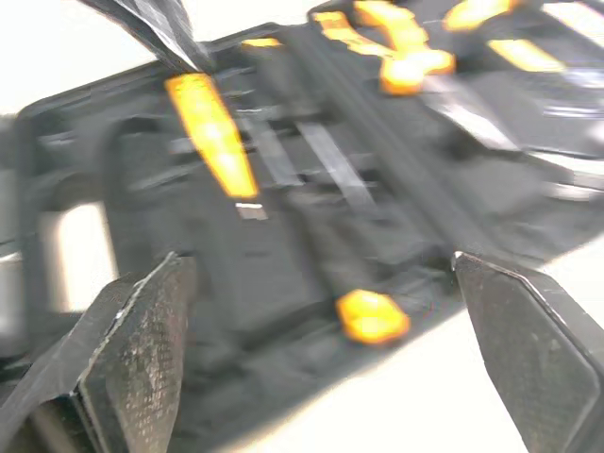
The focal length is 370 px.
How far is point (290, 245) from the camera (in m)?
0.177
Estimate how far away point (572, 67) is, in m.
0.220
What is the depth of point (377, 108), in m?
0.213
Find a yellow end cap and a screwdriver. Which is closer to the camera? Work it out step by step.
Yellow end cap: pixel (372, 318), depth ≈ 15.6 cm
Screwdriver: pixel (274, 63), depth ≈ 24.3 cm
Comparison: 15.6 < 24.3
Closer: yellow end cap
